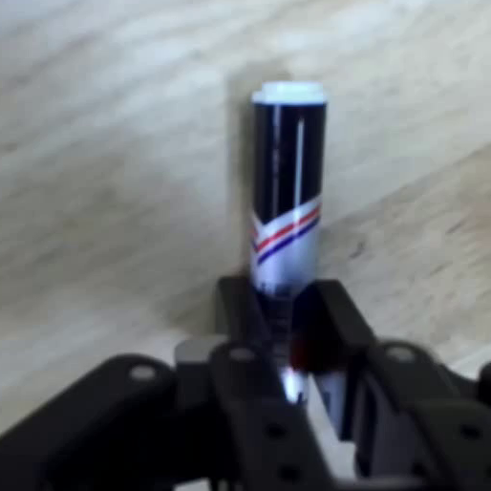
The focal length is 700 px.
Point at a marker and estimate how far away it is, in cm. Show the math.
Location: (288, 100)
Edges: (251, 241), (318, 242)
Size in the image = √((318 − 251)² + (242 − 241)²) = 67 px
Real size ≈ 1.5 cm
Distance = focal length × real size / size in the image = 700 × 1.5 / 67 = 15.7 cm
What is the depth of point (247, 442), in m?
0.10
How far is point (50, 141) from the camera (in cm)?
15.6
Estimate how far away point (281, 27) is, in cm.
16.0
